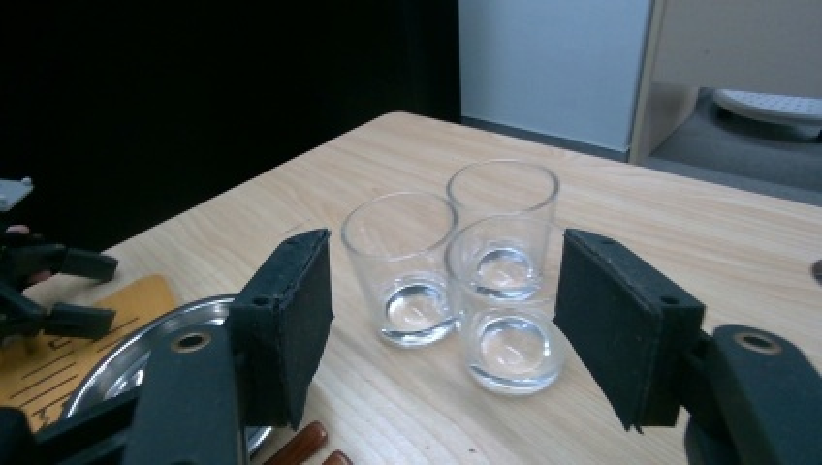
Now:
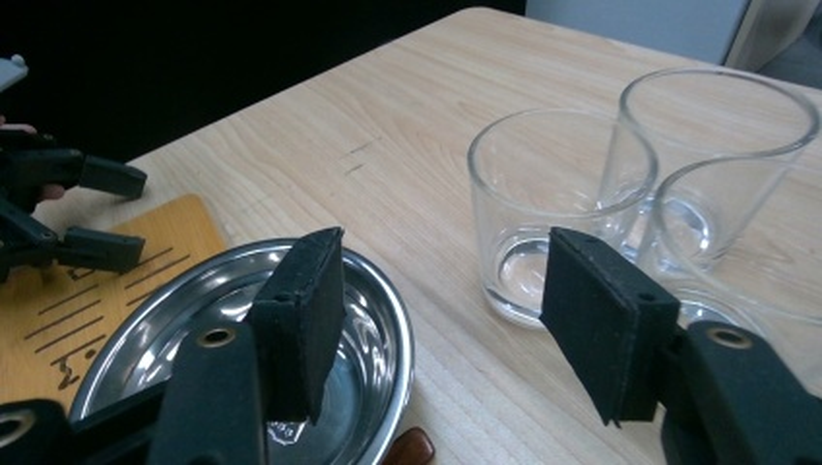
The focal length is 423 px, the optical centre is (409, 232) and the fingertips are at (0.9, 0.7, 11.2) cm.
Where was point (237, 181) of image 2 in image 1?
[193, 260]
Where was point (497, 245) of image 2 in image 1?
[382, 292]
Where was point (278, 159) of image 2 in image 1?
[227, 241]
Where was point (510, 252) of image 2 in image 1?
[394, 296]
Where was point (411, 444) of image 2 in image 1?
[310, 432]
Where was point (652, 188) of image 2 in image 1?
[450, 238]
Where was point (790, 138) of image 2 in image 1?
[534, 201]
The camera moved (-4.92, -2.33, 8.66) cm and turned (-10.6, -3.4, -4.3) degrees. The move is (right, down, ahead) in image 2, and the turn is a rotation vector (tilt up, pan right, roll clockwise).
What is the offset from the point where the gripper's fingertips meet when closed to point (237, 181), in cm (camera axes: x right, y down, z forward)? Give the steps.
In image 1: (193, 260)
Lens distortion: small, but there's too little parallax to triangulate reliably
Estimated depth ≈ 33.2 cm
Right of the camera = (x - centre x) × depth / focal length = (237 - 409) × 33.2 / 423 = -13.5 cm
Down from the camera = (y - centre y) × depth / focal length = (181 - 232) × 33.2 / 423 = -4.0 cm
Offset = (right, down, depth) - fingertips = (-13.5, -4.0, 33.2) - (0.9, 0.7, 11.2) = (-14.4, -4.7, 22.0) cm
Would closing now pinch that exact spot? no
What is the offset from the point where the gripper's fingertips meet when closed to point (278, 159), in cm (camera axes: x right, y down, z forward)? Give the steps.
In image 1: (227, 241)
Lens distortion: small
Corrected for the turn = (227, 241) rotated by (10.6, 3.4, 4.3) degrees = (256, 150)
Shift in x = 256 - 278 = -22 px
Pixels from centre = 256 - 409 = -153 px
Depth = (focal length × move right - pixels from centre × move ahead) / shift = (423 × (-4.92) - (-153) × 8.66) / (-22) = (-2081.16 - (-1324.98)) / (-22) = -756.18 / (-22) = 34.4 cm
Right of the camera = (x - centre x) × depth / focal length = (278 - 409) × 34.4 / 423 = -10.7 cm
Down from the camera = (y - centre y) × depth / focal length = (159 - 232) × 34.4 / 423 = -5.9 cm
Offset = (right, down, depth) - fingertips = (-10.7, -5.9, 34.4) - (0.9, 0.7, 11.2) = (-11.6, -6.6, 23.2) cm
Would closing now pinch that exact spot? no
